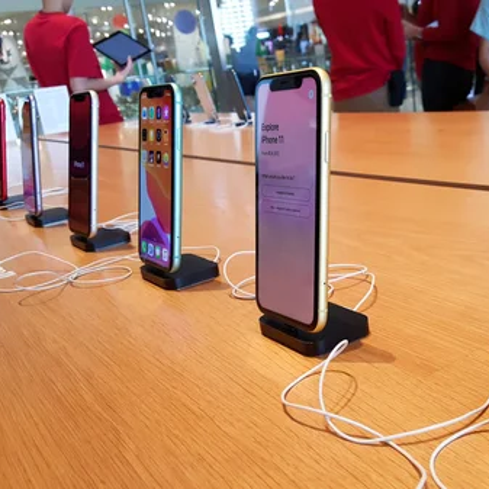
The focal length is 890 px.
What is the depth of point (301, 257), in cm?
70.4
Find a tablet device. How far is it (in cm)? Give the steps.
Pixel: (121, 48)
Edges: (95, 45), (150, 51)
Apparent size = √((150 - 95)² + (51 - 45)²) = 55 px
Actual size ≈ 17.4 cm
Distance from the camera = focal length × actual size / apparent size = 890 × 17.4 / 55 = 281.6 cm
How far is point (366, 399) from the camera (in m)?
0.649
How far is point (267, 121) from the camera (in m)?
0.734
